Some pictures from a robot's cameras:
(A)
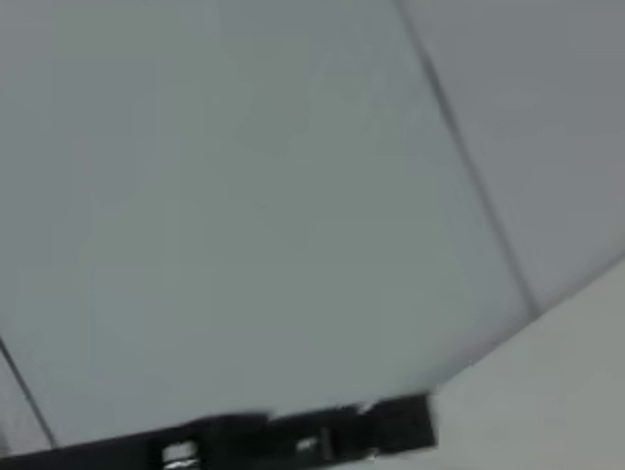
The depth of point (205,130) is 86cm.
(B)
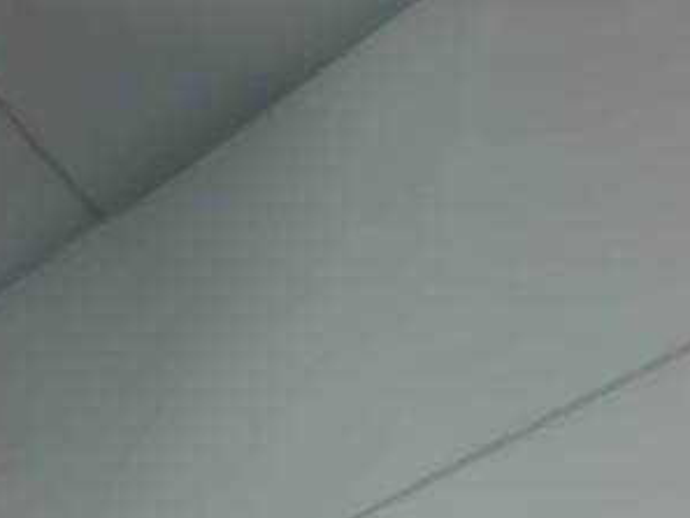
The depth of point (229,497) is 57cm.
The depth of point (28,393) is 89cm.
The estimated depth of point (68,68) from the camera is 106cm.
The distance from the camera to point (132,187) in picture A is 84cm.
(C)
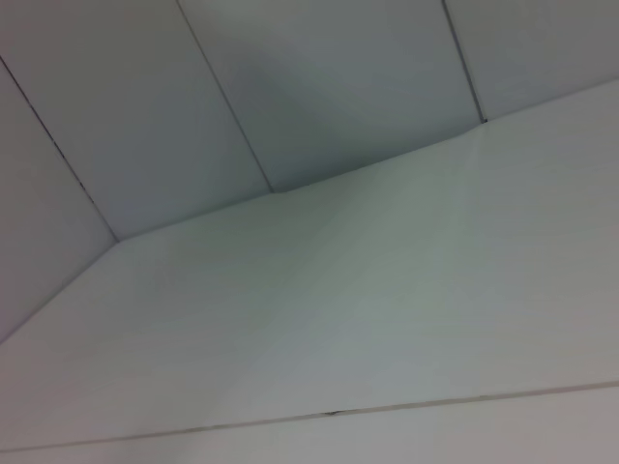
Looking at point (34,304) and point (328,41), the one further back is point (34,304).
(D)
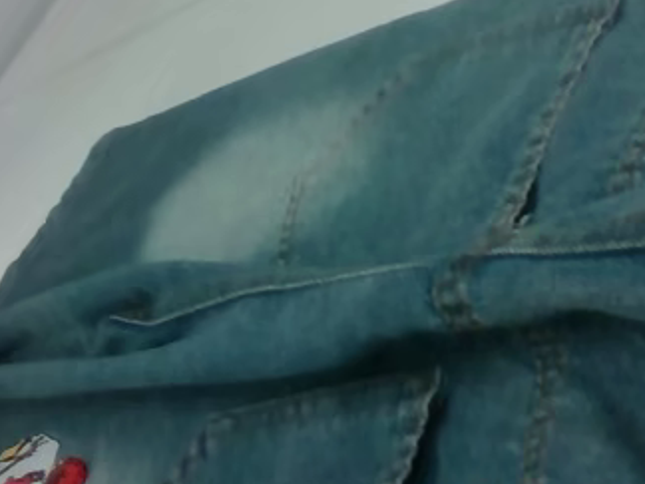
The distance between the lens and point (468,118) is 42cm.
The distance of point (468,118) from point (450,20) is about 7cm.
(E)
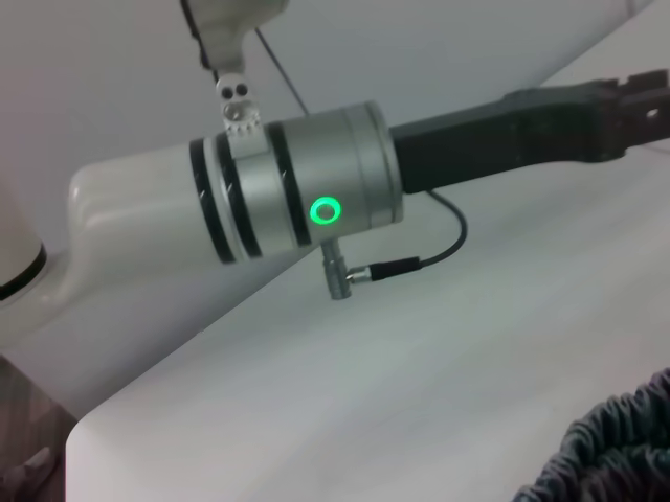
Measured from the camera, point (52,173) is 60cm away.
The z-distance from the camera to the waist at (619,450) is 35cm.
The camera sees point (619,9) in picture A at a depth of 104cm.
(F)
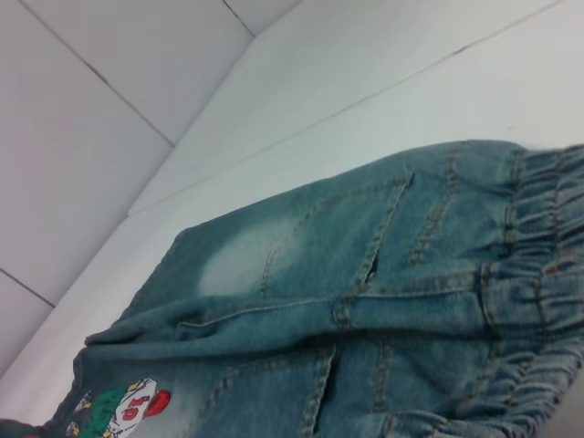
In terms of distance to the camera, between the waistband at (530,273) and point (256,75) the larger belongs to point (256,75).
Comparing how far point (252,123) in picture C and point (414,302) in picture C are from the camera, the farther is point (252,123) in picture C.
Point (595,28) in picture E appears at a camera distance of 73cm.
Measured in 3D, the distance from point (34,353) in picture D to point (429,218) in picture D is 21cm.
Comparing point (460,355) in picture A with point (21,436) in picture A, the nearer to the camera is point (21,436) in picture A.
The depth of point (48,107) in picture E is 57cm.
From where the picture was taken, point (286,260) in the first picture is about 90cm away.
